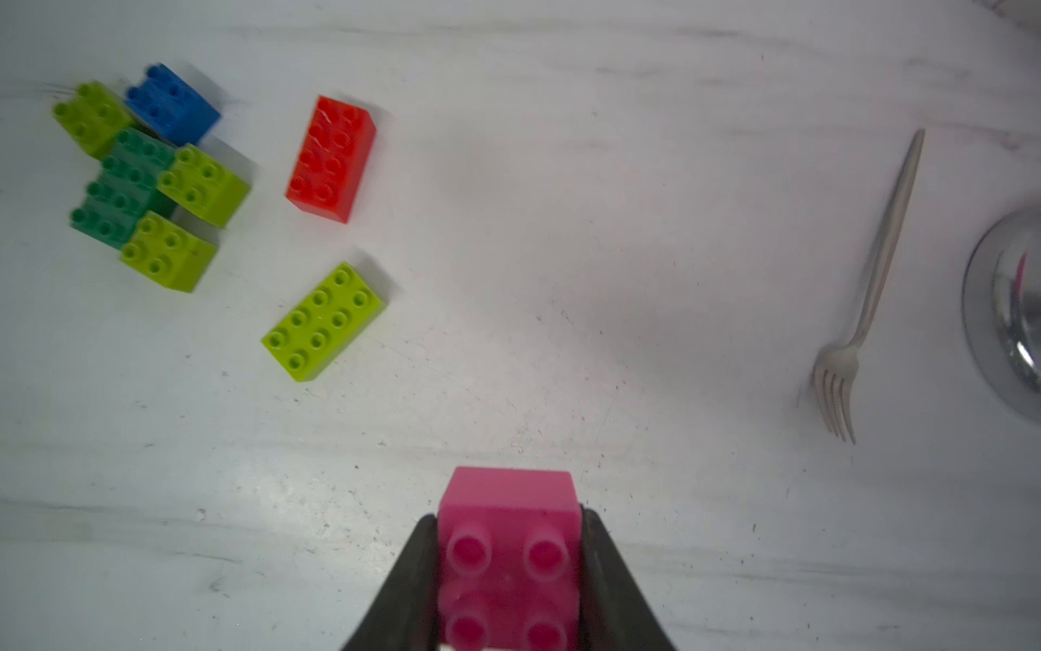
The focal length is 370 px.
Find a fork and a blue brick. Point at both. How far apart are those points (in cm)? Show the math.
Fork: pixel (836, 364), depth ≈ 24.8 cm
Blue brick: pixel (168, 104), depth ≈ 22.0 cm
Gap across the image ≈ 45.5 cm
Depth gap = 24.8 - 22.0 = 2.8 cm
Total distance = √(gap across the image² + depth gap²) = √(45.5² + 2.8²) = 45.6 cm
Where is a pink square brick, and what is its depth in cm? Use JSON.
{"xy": [507, 514], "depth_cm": 7.9}
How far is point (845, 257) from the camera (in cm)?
25.8
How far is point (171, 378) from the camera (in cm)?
22.4
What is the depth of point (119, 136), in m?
0.22
